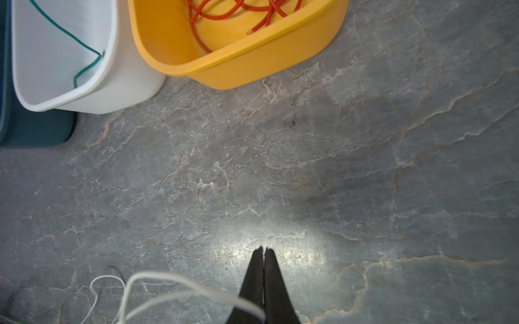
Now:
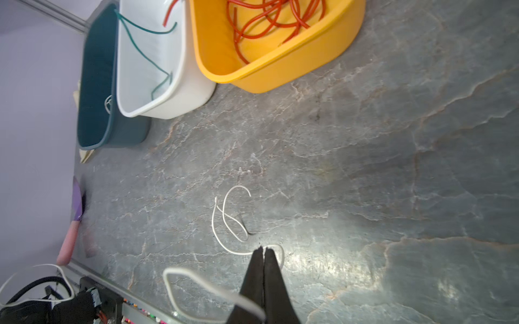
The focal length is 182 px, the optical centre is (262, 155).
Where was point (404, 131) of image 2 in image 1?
[385, 144]
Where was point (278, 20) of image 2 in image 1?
[246, 1]
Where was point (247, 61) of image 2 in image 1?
[208, 49]
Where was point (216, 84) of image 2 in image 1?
[166, 75]
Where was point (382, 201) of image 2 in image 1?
[361, 220]
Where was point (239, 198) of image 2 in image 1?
[200, 216]
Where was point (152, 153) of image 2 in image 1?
[81, 157]
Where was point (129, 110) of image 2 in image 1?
[34, 101]
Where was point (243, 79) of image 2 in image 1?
[203, 73]
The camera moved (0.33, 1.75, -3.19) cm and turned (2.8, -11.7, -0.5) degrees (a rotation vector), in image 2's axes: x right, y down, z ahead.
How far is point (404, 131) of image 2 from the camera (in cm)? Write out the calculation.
Same point in image 1: (385, 144)
Lens distortion: small
Corrected for the turn = (385, 144) rotated by (-2.8, 11.7, 0.5) degrees = (449, 153)
Shift in x = 449 − 404 = 45 px
Pixels from centre = 449 − 262 = 187 px
Depth = (focal length × move right − pixels from centre × move ahead) ÷ shift = (182 × 0.33 − 187 × (-3.19)) ÷ 45 = (60.06 − (-596.53)) ÷ 45 = 656.59 ÷ 45 = 14.6 cm
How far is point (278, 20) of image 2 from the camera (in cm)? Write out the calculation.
Same point in image 1: (246, 1)
Lens distortion: small, but non-square pixels can throw off triangulation
Depth ≈ 21.0 cm
